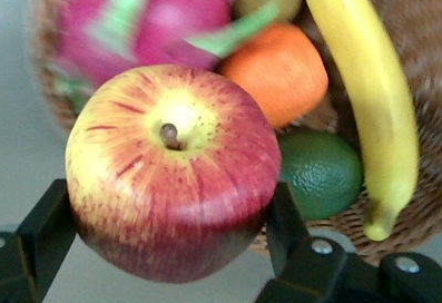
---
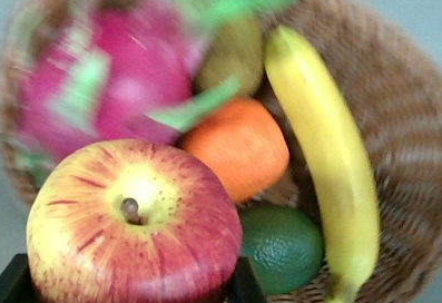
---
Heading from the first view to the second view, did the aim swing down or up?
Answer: up
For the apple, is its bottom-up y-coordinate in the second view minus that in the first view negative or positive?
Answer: negative
